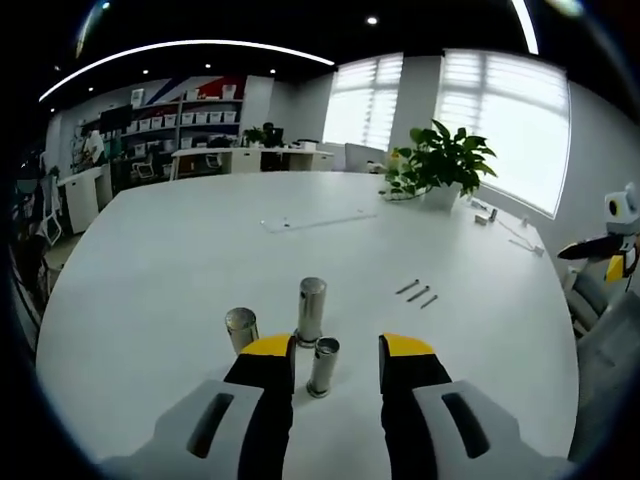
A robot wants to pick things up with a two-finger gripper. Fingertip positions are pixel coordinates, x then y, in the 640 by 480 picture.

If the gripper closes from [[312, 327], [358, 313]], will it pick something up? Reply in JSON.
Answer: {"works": false, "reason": "misses"}

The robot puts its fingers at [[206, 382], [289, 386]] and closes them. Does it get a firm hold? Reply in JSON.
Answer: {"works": false, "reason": "misses"}

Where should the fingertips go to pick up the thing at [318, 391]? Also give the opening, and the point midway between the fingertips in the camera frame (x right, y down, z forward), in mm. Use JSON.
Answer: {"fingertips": [[295, 362], [349, 374]], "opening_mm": 37, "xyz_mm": [-7, 84, 121]}

